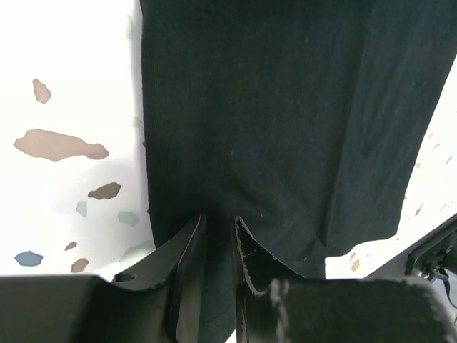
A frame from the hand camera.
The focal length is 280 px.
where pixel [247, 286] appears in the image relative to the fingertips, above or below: Below.
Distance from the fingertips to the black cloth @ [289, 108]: 7.4cm.
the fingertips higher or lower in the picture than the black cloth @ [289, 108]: Lower.
